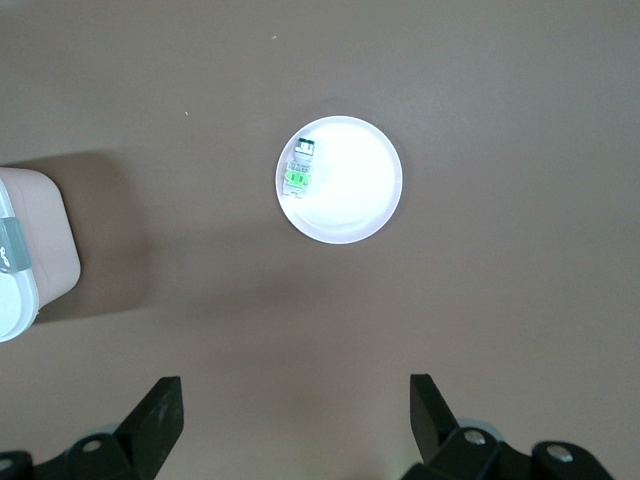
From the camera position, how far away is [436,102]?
55.4 centimetres

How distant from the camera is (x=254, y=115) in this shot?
0.566 m

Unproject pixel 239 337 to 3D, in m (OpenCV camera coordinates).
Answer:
(-0.135, 0.157, 0.631)

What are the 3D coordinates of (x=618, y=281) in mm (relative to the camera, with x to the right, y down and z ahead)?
(460, 62, 595)

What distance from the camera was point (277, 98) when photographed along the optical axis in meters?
0.561

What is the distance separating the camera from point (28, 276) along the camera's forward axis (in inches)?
18.44

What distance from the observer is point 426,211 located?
0.585 m

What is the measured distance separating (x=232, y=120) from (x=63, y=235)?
0.308 meters

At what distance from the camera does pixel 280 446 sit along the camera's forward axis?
66.7cm

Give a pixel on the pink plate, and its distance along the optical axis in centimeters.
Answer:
(354, 204), 58.2 centimeters

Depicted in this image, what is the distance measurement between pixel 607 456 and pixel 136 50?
99.3 cm

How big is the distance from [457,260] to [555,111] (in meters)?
0.255

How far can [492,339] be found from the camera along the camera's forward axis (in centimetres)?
61.9

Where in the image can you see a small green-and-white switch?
(299, 169)

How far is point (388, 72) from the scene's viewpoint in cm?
54.9

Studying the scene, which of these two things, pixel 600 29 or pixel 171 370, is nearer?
pixel 600 29

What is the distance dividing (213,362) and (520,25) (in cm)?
68.6

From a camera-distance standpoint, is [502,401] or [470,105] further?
[502,401]
